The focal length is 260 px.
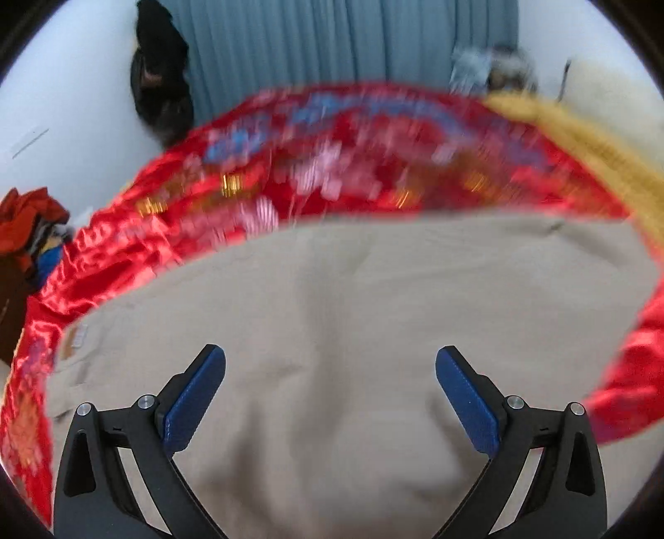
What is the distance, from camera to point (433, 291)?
0.175m

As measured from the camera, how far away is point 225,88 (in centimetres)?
162.4

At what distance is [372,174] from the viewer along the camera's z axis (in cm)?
30.3

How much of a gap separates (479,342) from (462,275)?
0.061 meters

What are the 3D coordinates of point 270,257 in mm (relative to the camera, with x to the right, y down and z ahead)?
(-49, -13, 210)

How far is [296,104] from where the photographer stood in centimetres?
70.5

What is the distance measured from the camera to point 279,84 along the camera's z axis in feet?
5.318

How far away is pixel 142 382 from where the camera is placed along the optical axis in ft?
0.399

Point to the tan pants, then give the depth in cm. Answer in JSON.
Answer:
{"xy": [353, 332], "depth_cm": 15.2}

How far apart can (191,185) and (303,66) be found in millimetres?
1861

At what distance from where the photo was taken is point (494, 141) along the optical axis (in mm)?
425

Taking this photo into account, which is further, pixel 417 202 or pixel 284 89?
pixel 284 89

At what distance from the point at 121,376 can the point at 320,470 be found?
0.475 ft

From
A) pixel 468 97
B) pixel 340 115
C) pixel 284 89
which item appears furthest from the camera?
pixel 284 89

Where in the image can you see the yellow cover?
(582, 149)

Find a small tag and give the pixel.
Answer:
(78,336)

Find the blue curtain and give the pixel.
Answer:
[333, 45]

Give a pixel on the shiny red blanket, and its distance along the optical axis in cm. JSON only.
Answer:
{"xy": [125, 249], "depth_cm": 25.7}

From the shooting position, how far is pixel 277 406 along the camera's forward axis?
0.119m

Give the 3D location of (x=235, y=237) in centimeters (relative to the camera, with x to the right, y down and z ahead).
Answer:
(-9.0, -3.4, 23.3)

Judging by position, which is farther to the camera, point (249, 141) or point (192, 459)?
point (249, 141)

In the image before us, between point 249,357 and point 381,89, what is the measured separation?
113.3 cm
